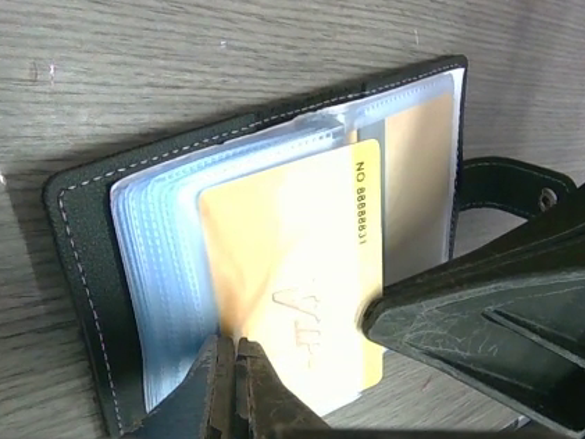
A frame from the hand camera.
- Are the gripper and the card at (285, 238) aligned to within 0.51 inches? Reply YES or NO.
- NO.
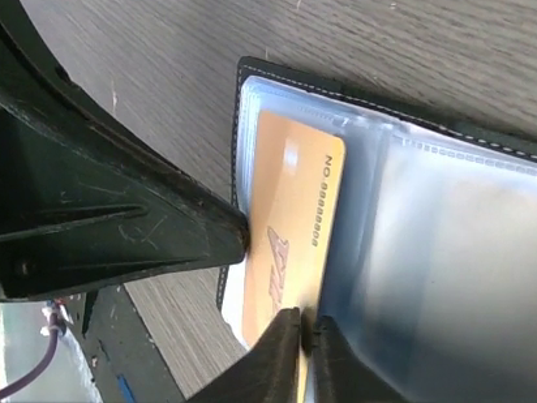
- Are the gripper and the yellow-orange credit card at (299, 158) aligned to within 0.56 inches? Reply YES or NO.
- NO.
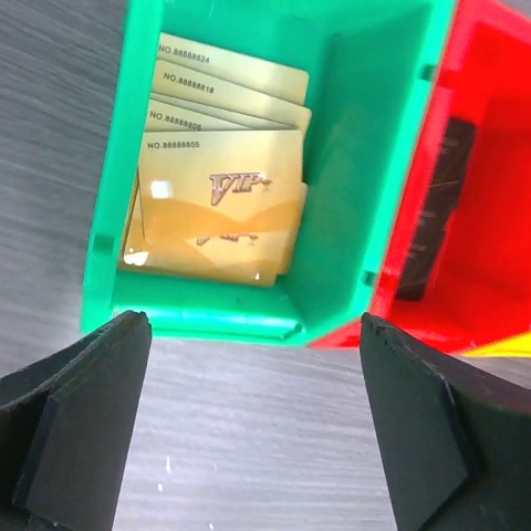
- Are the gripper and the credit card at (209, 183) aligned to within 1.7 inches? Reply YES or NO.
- YES.
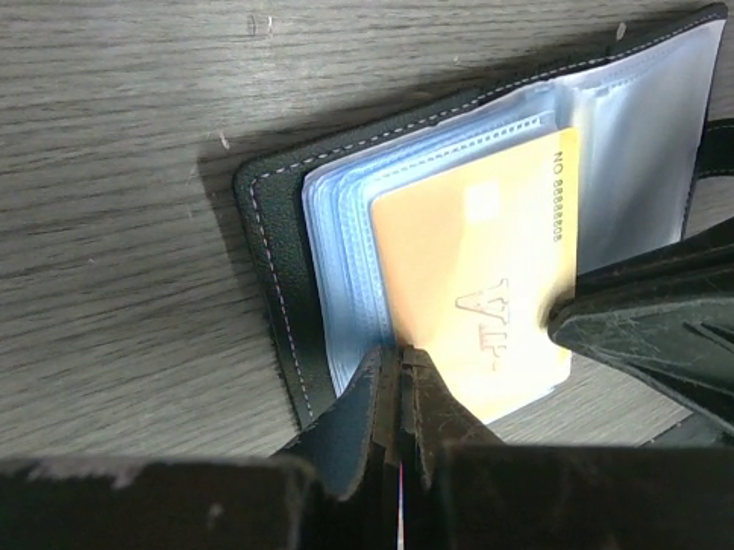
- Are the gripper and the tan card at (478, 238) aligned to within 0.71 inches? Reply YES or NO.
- NO.
